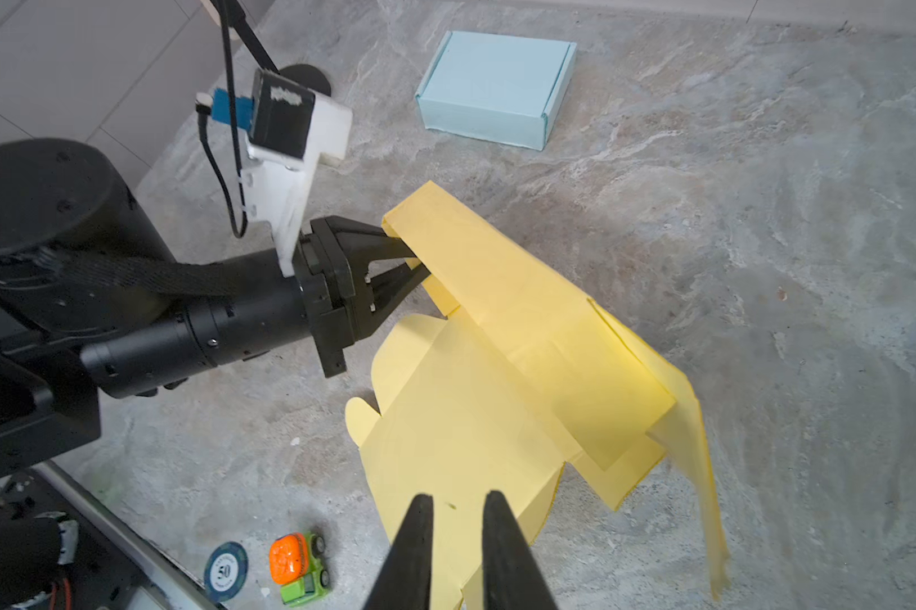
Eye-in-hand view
Tell me how wide the closed light blue box is. No need to be exact.
Answer: 12 cm
Please, the length of the closed light blue box? No need to be exact.
Answer: 16 cm
Could you work out the distance between the closed light blue box at (494,90) and the poker chip at (226,572)? No need to be exact.
Answer: 50 cm
